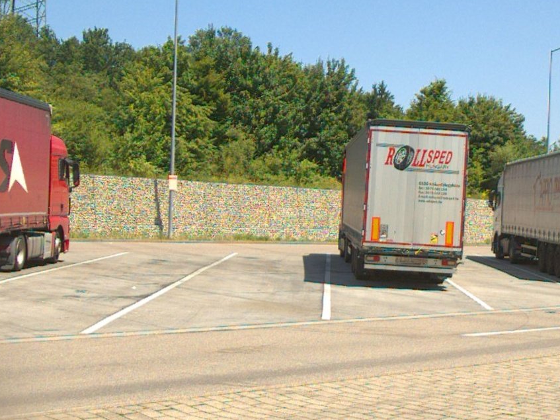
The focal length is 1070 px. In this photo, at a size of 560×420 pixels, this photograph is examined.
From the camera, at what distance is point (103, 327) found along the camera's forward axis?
16.5 m

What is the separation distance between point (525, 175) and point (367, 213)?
612 inches

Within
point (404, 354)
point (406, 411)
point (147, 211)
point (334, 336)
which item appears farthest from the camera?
point (147, 211)

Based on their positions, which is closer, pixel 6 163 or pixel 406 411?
pixel 406 411

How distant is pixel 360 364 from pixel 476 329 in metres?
5.76

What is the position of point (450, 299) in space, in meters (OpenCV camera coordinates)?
(3.86, 1.93, 23.97)

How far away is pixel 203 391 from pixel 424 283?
19513mm

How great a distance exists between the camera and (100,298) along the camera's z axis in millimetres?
20913

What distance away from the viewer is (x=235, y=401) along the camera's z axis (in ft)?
27.9

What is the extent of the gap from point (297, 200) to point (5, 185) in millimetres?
30858

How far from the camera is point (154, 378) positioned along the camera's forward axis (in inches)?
420

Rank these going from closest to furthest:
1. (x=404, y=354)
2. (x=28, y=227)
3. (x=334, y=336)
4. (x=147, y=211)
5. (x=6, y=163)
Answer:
(x=404, y=354) → (x=334, y=336) → (x=6, y=163) → (x=28, y=227) → (x=147, y=211)

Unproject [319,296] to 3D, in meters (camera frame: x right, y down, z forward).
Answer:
(0.85, 1.80, 23.21)

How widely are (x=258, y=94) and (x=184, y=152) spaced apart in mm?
7133

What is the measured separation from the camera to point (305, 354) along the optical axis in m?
13.0

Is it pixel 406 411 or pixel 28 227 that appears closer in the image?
pixel 406 411

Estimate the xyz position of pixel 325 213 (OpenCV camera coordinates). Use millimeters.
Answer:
(2388, 158, 55846)

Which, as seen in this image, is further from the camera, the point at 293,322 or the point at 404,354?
the point at 293,322

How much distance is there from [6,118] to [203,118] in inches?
1157

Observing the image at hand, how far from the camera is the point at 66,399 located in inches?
362

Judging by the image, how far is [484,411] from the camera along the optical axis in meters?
8.34

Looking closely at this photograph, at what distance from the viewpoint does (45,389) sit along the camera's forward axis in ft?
32.7

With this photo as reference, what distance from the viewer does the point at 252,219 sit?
52.4 meters
